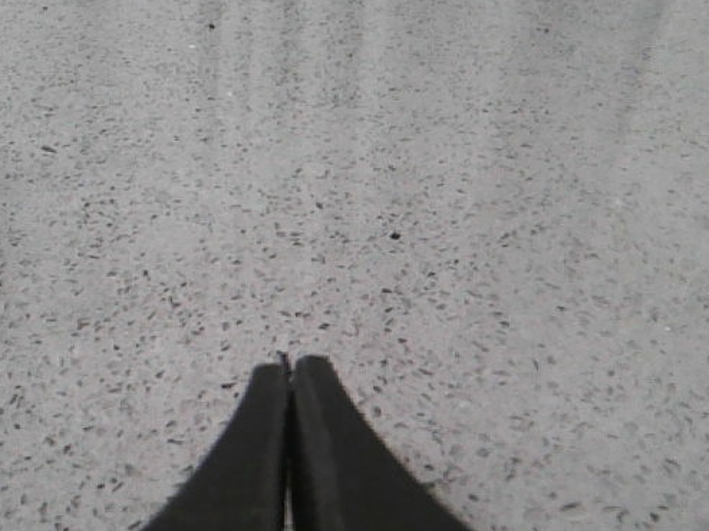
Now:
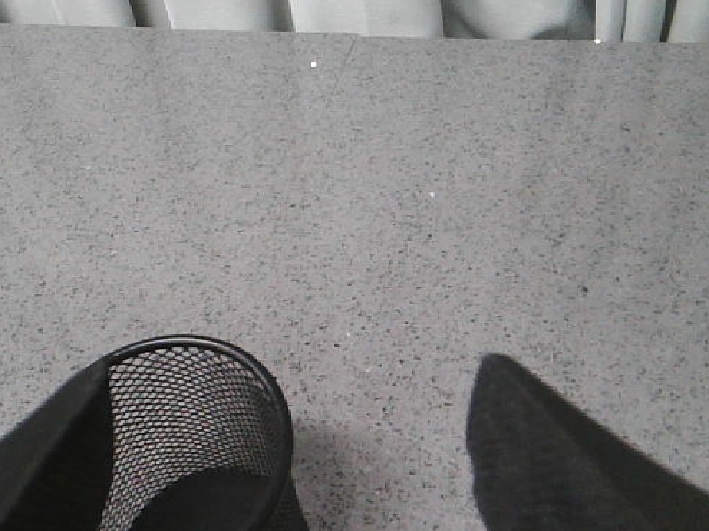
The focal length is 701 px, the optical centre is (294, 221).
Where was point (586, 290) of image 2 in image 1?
[213, 26]
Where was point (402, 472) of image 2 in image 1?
out of view
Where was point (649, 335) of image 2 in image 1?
[273, 46]
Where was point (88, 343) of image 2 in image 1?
out of view
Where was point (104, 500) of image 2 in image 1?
on the gripper
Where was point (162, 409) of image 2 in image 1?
out of view
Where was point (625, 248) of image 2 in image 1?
[252, 0]
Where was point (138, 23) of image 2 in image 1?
out of view
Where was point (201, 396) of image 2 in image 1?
out of view
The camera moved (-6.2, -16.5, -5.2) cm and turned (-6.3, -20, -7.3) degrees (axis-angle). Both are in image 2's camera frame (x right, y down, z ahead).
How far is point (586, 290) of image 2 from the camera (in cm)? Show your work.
In image 1: (213, 26)
Lens distortion: small
With the camera's turn undone = (213, 26) rotated by (6.3, 20, 7.3) degrees = (495, -61)
Parallax in y = -61 − 290 = -351 px
Pixels from centre = -61 − 221 = -282 px
Depth = (focal length × move down − pixels from centre × move ahead) ÷ parallax = (701 × (-16.5) − (-282) × (-5.2)) ÷ (-351) = (-11566.5 − 1466.4) ÷ (-351) = -13032.9 ÷ (-351) = 37.1 cm
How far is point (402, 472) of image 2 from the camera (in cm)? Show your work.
In image 1: out of view, so can't triangulate
Depth by eye ≈ 31.3 cm
